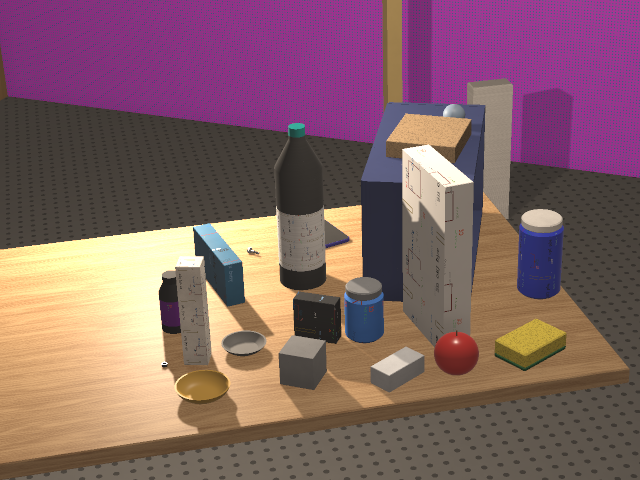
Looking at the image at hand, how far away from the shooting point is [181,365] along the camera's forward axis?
86.68 inches

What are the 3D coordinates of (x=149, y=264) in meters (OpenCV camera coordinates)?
(-0.333, 0.048, 2.540)

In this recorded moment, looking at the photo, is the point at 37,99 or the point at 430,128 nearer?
the point at 430,128

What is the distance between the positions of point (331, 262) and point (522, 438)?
1081 millimetres

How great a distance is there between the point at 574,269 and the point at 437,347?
84.29 inches

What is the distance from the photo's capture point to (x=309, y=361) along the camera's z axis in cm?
209.8

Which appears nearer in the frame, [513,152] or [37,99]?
[513,152]

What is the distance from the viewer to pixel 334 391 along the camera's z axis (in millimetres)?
2115

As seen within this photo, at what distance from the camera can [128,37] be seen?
5.429 metres

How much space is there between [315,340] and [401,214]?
301mm

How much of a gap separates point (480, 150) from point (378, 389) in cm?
70.6

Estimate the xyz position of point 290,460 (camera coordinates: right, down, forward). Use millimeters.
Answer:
(-75, 561, 3304)

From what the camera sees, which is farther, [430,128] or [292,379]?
[430,128]

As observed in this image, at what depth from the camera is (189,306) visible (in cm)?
215.0

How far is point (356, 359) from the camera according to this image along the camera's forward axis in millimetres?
2201

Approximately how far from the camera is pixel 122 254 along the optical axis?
8.472 feet

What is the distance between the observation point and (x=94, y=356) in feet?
7.339
